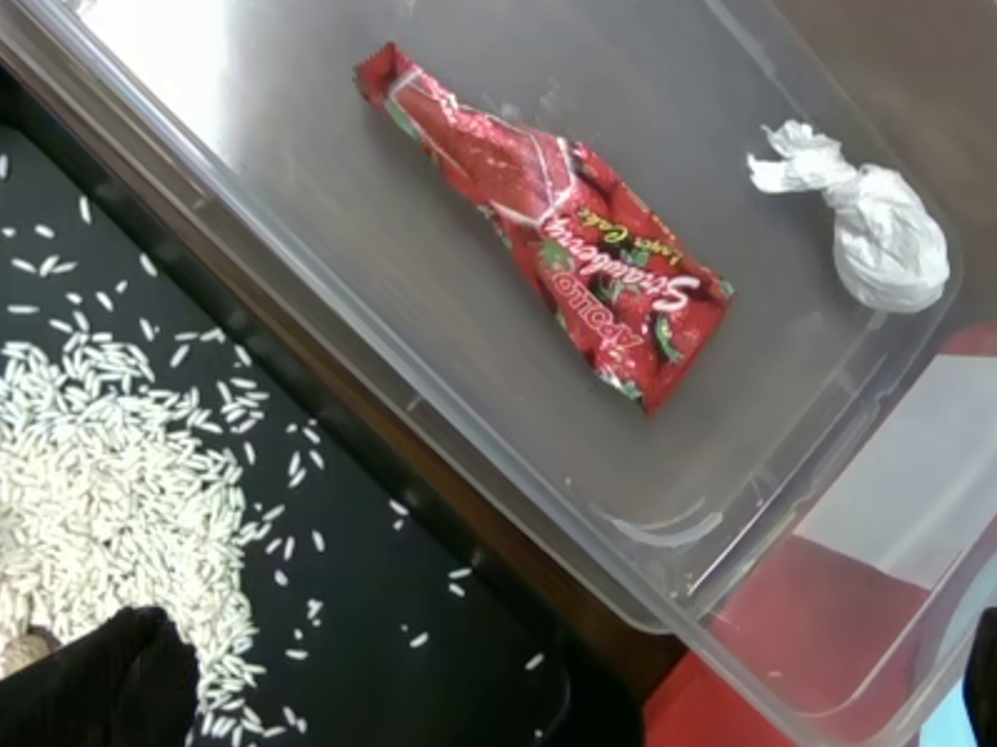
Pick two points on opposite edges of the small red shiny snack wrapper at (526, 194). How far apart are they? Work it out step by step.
True size ≈ 13.4 cm
Edge pixels: (383, 51), (693, 360)
Apparent size = sqrt((693 - 383)^2 + (360 - 51)^2) = 438 px
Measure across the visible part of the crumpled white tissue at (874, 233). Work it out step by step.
True size ≈ 7.8 cm
Edge pixels: (782, 128), (934, 301)
Apparent size = sqrt((934 - 782)^2 + (301 - 128)^2) = 230 px
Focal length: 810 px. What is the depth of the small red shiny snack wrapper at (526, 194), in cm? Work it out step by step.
Distance from the camera = focal length * true size / apparent size = 810 * 13.4 / 438 = 24.8 cm
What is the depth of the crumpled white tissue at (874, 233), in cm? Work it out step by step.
Distance from the camera = focal length * true size / apparent size = 810 * 7.8 / 230 = 27.5 cm
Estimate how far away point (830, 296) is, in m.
0.294
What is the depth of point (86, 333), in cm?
22.3
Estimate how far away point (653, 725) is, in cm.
26.9
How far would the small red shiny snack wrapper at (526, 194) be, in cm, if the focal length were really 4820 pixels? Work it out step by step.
Distance from the camera = focal length * true size / apparent size = 4820 * 13.4 / 438 = 147.5 cm
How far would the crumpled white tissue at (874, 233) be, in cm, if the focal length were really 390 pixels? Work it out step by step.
Distance from the camera = focal length * true size / apparent size = 390 * 7.8 / 230 = 13.2 cm
